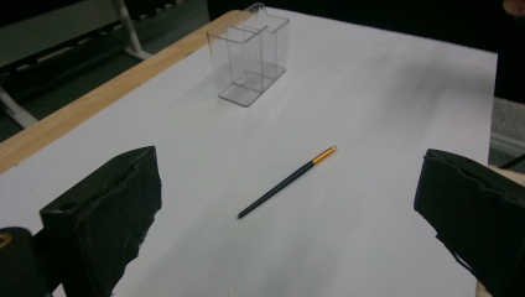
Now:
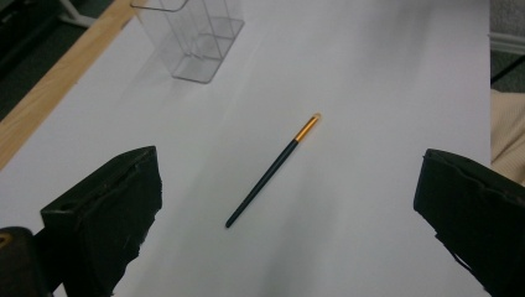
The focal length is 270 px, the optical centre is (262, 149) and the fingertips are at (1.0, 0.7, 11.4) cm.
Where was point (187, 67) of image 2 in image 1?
[233, 92]
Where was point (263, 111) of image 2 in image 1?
[288, 136]
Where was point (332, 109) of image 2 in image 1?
[348, 145]
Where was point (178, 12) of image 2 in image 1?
[240, 46]
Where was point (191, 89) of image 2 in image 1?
[231, 109]
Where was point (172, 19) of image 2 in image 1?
[232, 54]
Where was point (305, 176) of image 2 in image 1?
[316, 191]
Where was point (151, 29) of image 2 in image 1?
[215, 55]
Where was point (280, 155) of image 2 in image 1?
[297, 170]
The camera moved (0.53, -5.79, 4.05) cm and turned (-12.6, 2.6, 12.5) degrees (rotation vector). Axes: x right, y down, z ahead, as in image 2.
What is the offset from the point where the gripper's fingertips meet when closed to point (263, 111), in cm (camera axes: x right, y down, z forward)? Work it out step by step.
Match in image 1: (288, 136)
Lens distortion: small
Without the rotation = (288, 136) rotated by (12.6, -2.6, -12.5) degrees = (266, 71)
Disparity in y = 71 − 111 = -40 px
Pixels from centre = 71 − 149 = -78 px
Depth = (focal length × move down − pixels from centre × move ahead) ÷ disparity = (270 × (-5.79) − (-78) × 4.05) ÷ (-40) = (-1563.3 − (-315.9)) ÷ (-40) = -1247.4 ÷ (-40) = 31.2 cm
Right of the camera = (x − centre x) × depth ÷ focal length = (263 − 262) × 31.2 ÷ 270 = 0.1 cm
Down from the camera = (y − centre y) × depth ÷ focal length = (111 − 149) × 31.2 ÷ 270 = -4.4 cm
Offset = (right, down, depth) − fingertips = (0.1, -4.4, 31.2) − (1.0, 0.7, 11.4) = (-0.9, -5.1, 19.8) cm
Between the fingers? no
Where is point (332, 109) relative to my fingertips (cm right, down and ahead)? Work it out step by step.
Match in image 1: (348, 145)
Lens distortion: small
Without the rotation = (348, 145) rotated by (12.6, -2.6, -12.5) degrees = (328, 67)
Disparity in y = 67 − 109 = -42 px
Pixels from centre = 67 − 149 = -82 px
Depth = (focal length × move down − pixels from centre × move ahead) ÷ disparity = (270 × (-5.79) − (-82) × 4.05) ÷ (-42) = (-1563.3 − (-332.1)) ÷ (-42) = -1231.2 ÷ (-42) = 29.3 cm
Right of the camera = (x − centre x) × depth ÷ focal length = (332 − 262) × 29.3 ÷ 270 = 7.6 cm
Down from the camera = (y − centre y) × depth ÷ focal length = (109 − 149) × 29.3 ÷ 270 = -4.3 cm
Offset = (right, down, depth) − fingertips = (7.6, -4.3, 29.3) − (1.0, 0.7, 11.4) = (6.6, -5.0, 17.9) cm
Between the fingers? no
